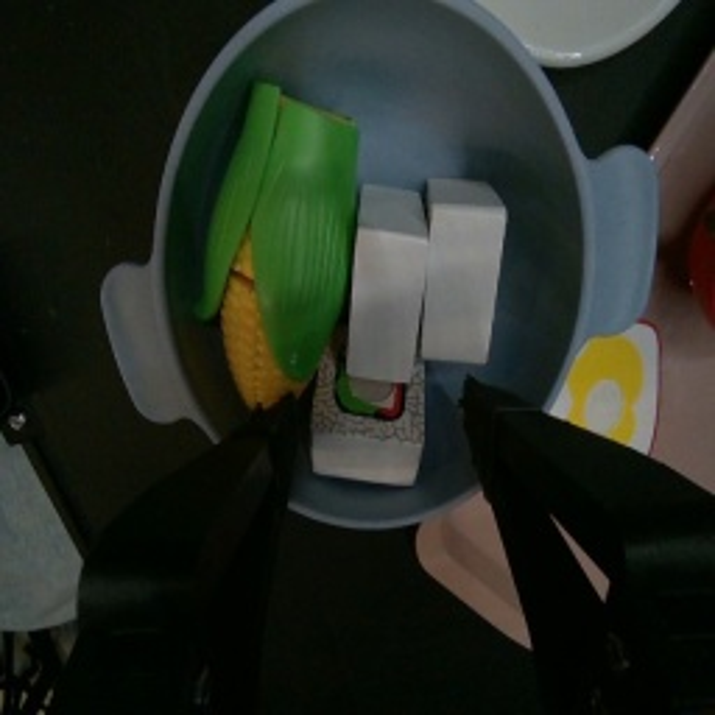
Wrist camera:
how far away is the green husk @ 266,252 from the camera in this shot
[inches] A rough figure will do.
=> 5 inches
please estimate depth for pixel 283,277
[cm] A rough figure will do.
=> 13 centimetres
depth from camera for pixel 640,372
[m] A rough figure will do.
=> 0.16 metres
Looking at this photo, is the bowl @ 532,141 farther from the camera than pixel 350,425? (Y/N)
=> N
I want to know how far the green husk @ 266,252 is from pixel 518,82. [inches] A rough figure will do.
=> 3 inches
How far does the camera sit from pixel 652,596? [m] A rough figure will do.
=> 0.07 metres
